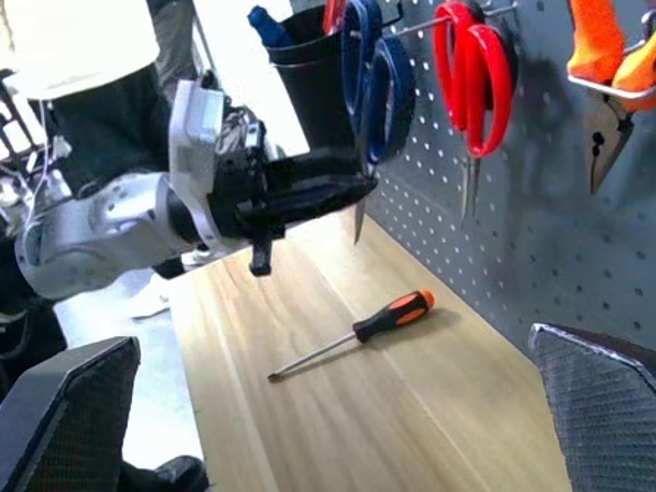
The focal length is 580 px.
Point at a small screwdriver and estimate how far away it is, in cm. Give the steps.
Location: (407, 309)
Endpoints: (269, 378), (432, 297)
Span in pixels = sqrt((432 - 269)^2 + (378 - 297)^2) = 182 px
True span: about 17.7 cm
Depth = focal length * true span / span in pixels = 580 * 17.7 / 182 = 56.4 cm
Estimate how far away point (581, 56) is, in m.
0.23
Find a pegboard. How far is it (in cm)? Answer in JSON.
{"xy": [617, 262], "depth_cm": 33.1}
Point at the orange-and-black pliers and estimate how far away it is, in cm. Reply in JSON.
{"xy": [600, 62], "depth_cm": 22.9}
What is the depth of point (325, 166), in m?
0.40
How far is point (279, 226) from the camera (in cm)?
40.4
